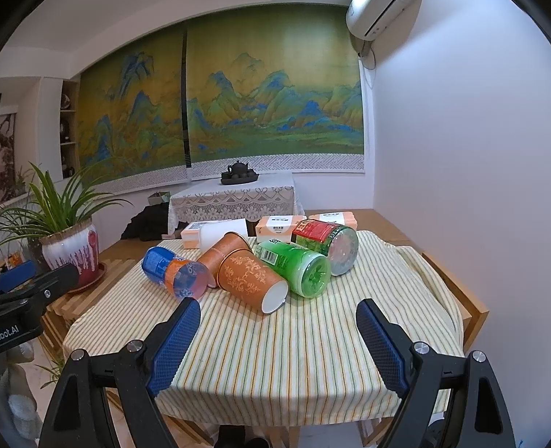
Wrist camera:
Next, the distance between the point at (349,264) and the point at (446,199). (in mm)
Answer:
approx 832 mm
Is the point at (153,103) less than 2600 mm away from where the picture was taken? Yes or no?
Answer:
yes
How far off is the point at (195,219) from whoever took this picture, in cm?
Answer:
121.1 cm or so.
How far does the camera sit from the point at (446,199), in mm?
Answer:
The camera is 821 mm from the point at (446,199).
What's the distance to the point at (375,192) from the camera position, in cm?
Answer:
It's roughly 174.7 cm from the lens.
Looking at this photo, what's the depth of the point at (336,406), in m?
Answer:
0.164 m or so.
